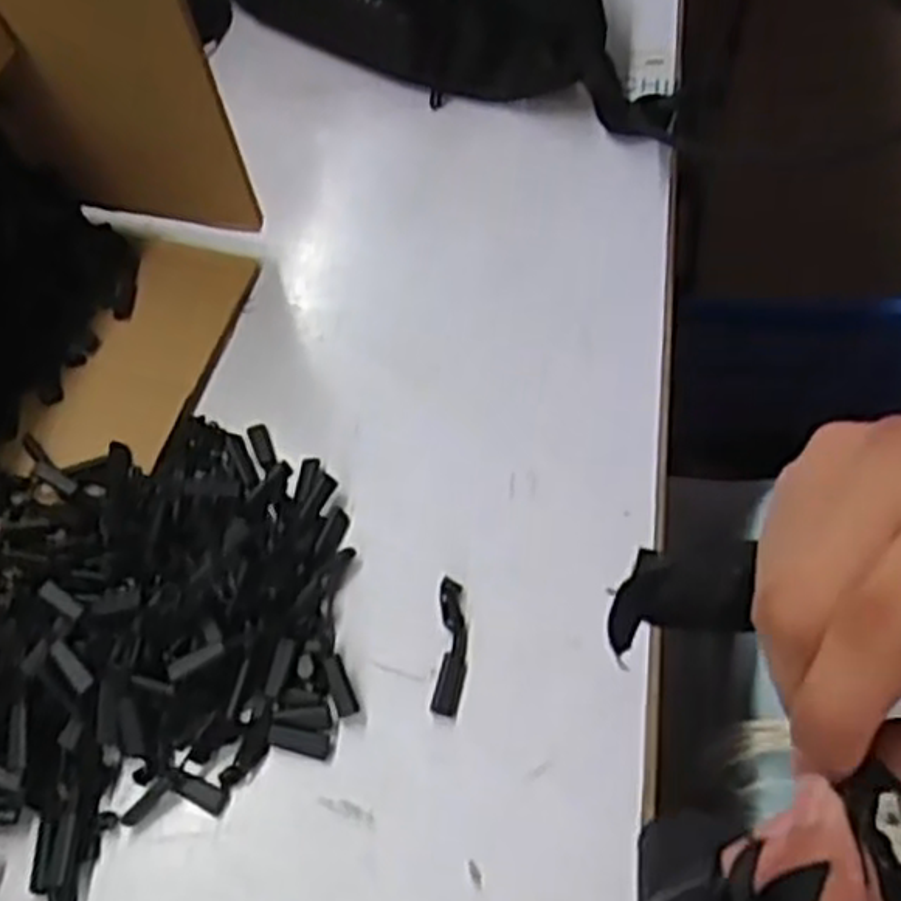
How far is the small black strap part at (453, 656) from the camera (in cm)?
41.6
